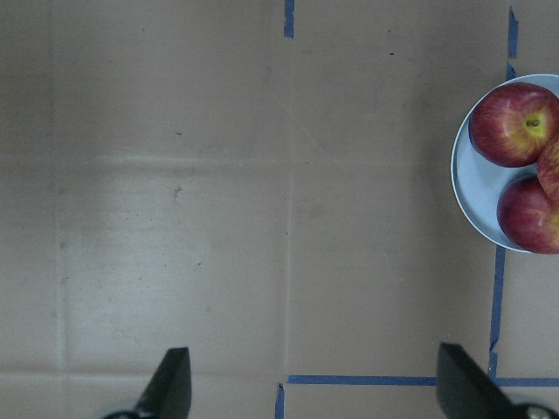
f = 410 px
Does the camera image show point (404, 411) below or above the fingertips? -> below
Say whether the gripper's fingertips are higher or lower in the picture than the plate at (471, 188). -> lower
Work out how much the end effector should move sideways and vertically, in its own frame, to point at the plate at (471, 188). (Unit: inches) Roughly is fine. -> right 7 in, then up 2 in
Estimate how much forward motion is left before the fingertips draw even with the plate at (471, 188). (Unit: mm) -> 276 mm
